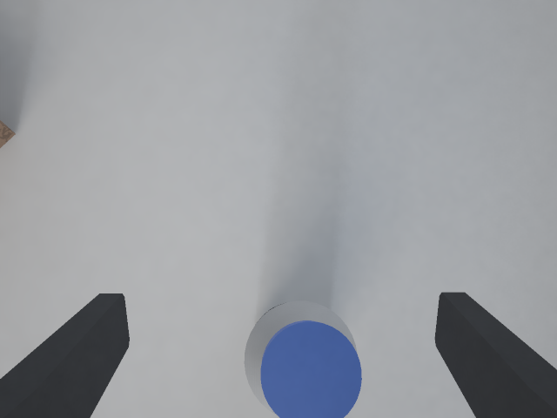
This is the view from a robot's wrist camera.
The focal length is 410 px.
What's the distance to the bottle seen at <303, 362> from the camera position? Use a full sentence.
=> The camera's distance to the bottle seen at <303, 362> comes out to 12 cm.
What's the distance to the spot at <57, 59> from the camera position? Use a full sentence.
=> The camera's distance to the spot at <57, 59> comes out to 28 cm.
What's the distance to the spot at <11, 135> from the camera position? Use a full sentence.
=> The camera's distance to the spot at <11, 135> comes out to 27 cm.
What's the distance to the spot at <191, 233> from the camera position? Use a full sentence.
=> The camera's distance to the spot at <191, 233> comes out to 26 cm.
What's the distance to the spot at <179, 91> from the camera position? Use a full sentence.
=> The camera's distance to the spot at <179, 91> comes out to 28 cm.
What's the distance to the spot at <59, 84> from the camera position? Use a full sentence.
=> The camera's distance to the spot at <59, 84> comes out to 28 cm.
